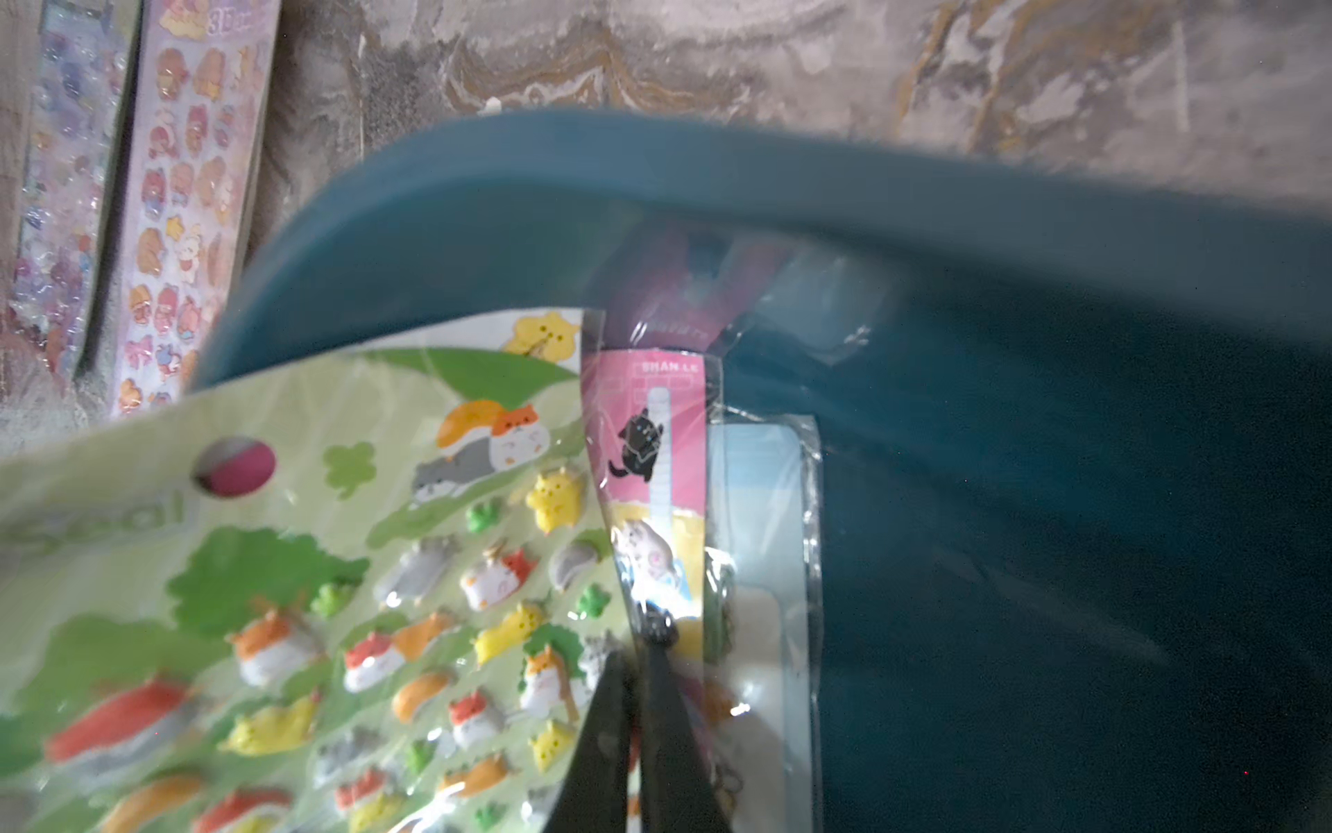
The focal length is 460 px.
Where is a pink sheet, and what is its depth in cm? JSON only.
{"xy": [648, 434], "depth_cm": 8.7}
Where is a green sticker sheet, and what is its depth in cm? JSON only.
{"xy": [288, 577], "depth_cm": 7.0}
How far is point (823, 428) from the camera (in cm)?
8.4
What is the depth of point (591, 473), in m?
0.087
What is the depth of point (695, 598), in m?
0.086
